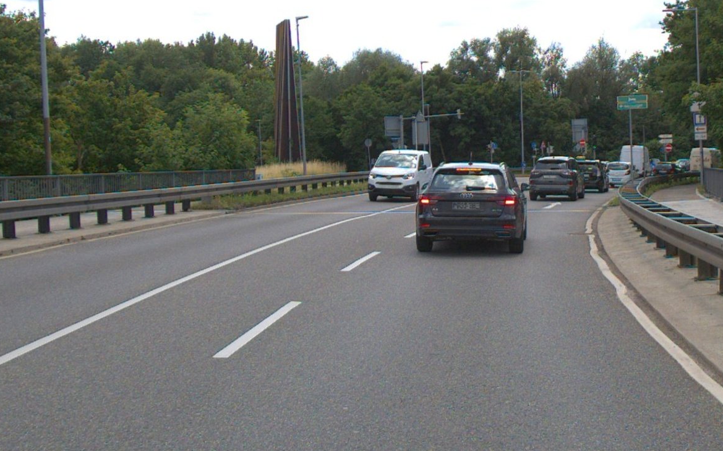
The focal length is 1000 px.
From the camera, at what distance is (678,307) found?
31.8 ft

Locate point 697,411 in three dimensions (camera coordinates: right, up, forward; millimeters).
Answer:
(2093, -1110, 6154)

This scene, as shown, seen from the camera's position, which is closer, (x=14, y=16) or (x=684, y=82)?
(x=14, y=16)

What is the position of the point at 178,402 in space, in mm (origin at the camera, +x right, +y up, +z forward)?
(-1141, -1057, 6460)

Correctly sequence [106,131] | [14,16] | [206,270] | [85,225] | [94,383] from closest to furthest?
[94,383] < [206,270] < [85,225] < [14,16] < [106,131]

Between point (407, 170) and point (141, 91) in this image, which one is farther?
point (141, 91)

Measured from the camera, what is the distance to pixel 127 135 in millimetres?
38613

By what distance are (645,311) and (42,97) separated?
21.5 meters

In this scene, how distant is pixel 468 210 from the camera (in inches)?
602

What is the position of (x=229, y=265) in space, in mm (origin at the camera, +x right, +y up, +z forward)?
(-1889, -544, 14653)

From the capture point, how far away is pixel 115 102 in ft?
132

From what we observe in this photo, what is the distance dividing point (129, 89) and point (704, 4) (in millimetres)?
29911

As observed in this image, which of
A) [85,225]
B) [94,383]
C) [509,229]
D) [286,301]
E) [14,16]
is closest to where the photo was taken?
[94,383]

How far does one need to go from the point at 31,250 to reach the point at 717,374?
42.1ft

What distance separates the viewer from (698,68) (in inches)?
1965

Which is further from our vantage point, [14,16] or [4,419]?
[14,16]

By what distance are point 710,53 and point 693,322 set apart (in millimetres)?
39217

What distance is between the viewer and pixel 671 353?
7698 millimetres

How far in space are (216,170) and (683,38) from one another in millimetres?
27499

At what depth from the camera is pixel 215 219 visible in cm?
2584

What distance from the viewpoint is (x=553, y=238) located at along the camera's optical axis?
19608 millimetres

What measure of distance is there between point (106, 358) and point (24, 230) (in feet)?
47.2

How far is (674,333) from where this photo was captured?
28.2ft
